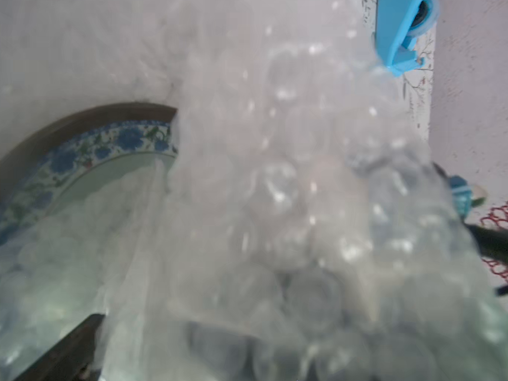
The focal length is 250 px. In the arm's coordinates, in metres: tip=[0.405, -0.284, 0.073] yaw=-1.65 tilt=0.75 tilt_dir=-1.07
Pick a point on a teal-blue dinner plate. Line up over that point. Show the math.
Teal-blue dinner plate: pixel (22, 180)
Where the gripper would land: (167, 267)
Gap right in the image ≈ -0.062 m
Gap up in the image ≈ 0.052 m
Image right, in the arm's axes = (cos(yaw), sin(yaw)) = (cos(-1.65), sin(-1.65)) = (-0.079, -0.997)
Image up, in the arm's axes = (-sin(yaw), cos(yaw)) = (0.997, -0.079)
Move = gap right * image right + gap up * image up = -0.062 * (-0.079, -0.997) + 0.052 * (0.997, -0.079) = (0.057, 0.058) m
Target = tip + move = (0.405, -0.284) + (0.057, 0.058) = (0.462, -0.226) m
Length of the move = sqrt(0.057^2 + 0.058^2) = 0.081 m
Lined up before moving (within 0.02 m)? 0.081 >= 0.02, so no
